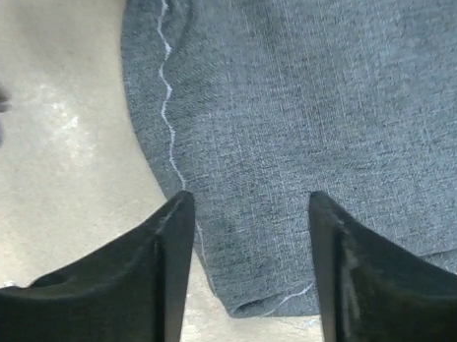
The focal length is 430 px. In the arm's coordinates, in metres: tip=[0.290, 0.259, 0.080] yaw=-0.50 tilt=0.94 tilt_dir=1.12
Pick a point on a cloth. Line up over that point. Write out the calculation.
Cloth: at (397, 60)
Spot straight below the gripper: (260, 192)
Gap right in the image ≈ 0.067 m
Gap up in the image ≈ 0.064 m
Image right, in the arm's axes = (cos(yaw), sin(yaw)) = (cos(-0.50), sin(-0.50)) = (0.878, -0.479)
Image up, in the arm's axes = (-sin(yaw), cos(yaw)) = (0.479, 0.878)
Move = gap right × image right + gap up × image up = 0.067 × (0.878, -0.479) + 0.064 × (0.479, 0.878) = (0.089, 0.024) m
Target = tip + move = (0.290, 0.259) + (0.089, 0.024) = (0.379, 0.283) m
Length of the move = √(0.089² + 0.024²) = 0.092 m
Lined up already (within 0.02 m)? 0.092 ≥ 0.02, so no
